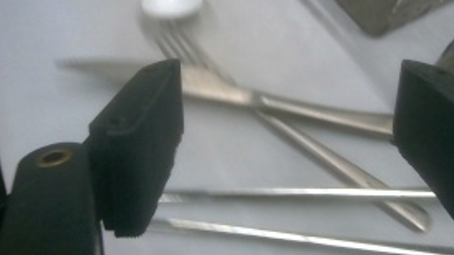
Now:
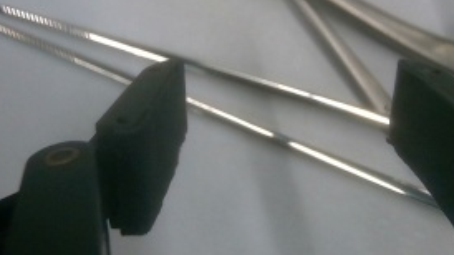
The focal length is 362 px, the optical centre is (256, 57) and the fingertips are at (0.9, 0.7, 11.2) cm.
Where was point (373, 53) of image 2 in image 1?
[343, 143]
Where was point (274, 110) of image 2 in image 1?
[279, 213]
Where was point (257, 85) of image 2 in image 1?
[258, 196]
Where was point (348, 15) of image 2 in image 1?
[313, 119]
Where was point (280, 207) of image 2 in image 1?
out of view
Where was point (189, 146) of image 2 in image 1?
out of view
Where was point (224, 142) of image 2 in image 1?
out of view
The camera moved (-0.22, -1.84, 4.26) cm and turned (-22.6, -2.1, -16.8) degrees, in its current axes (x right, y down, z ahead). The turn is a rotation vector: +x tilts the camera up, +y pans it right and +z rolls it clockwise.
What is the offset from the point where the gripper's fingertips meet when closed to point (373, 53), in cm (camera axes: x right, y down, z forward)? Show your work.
Match in image 1: (343, 143)
Lens distortion: small
Without the rotation = (343, 143) rotated by (22.6, 2.1, 16.8) degrees = (347, 23)
Parallax in y = 23 − 53 = -30 px
Pixels from centre = 23 − 57 = -34 px
Depth = (focal length × move down − pixels from centre × move ahead) / parallax = (362 × (-1.84) − (-34) × 4.26) / (-30) = (-666.08 − (-144.84)) / (-30) = -521.24 / (-30) = 17.4 cm
Right of the camera = (x − centre x) × depth / focal length = (373 − 256) × 17.4 / 362 = 5.6 cm
Down from the camera = (y − centre y) × depth / focal length = (53 − 57) × 17.4 / 362 = -0.2 cm
From the fingertips = (right, down, depth) − fingertips = (5.6, -0.2, 17.4) − (0.9, 0.7, 11.2) = (4.7, -0.9, 6.2) cm
Would closing now pinch that exact spot? no
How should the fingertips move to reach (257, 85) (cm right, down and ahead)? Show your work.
Match in image 1: (258, 196)
Lens distortion: small
Without the rotation = (258, 196) rotated by (22.6, 2.1, 16.8) degrees = (253, 46)
Parallax in y = 46 − 85 = -39 px
Pixels from centre = 46 − 57 = -11 px
Depth = (focal length × move down − pixels from centre × move ahead) / parallax = (362 × (-1.84) − (-11) × 4.26) / (-39) = (-666.08 − (-46.86)) / (-39) = -619.22 / (-39) = 15.9 cm
Right of the camera = (x − centre x) × depth / focal length = (257 − 256) × 15.9 / 362 = 0.0 cm
Down from the camera = (y − centre y) × depth / focal length = (85 − 57) × 15.9 / 362 = 1.2 cm
From the fingertips = (right, down, depth) − fingertips = (0.0, 1.2, 15.9) − (0.9, 0.7, 11.2) = (-0.9, 0.5, 4.7) cm
Would closing now pinch that exact spot? no
